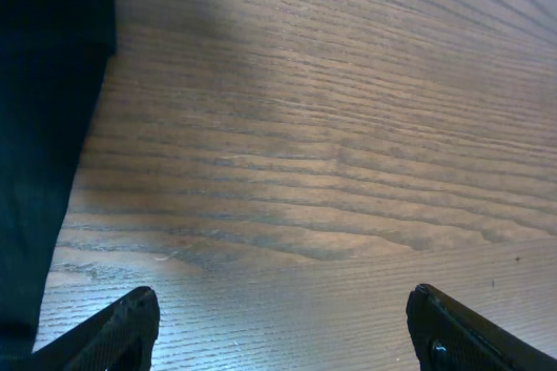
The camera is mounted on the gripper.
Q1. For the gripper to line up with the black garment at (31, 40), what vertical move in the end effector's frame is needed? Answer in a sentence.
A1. In the end effector frame, the vertical misalignment between the approach axis and the black garment at (31, 40) is 6 centimeters up.

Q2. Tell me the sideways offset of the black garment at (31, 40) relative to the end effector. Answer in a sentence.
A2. The sideways correction needed to align the end effector with the black garment at (31, 40) is 13 centimeters to the left.

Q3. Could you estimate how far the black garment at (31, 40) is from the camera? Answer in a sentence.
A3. The image puts the black garment at (31, 40) at a depth of 17 centimeters.

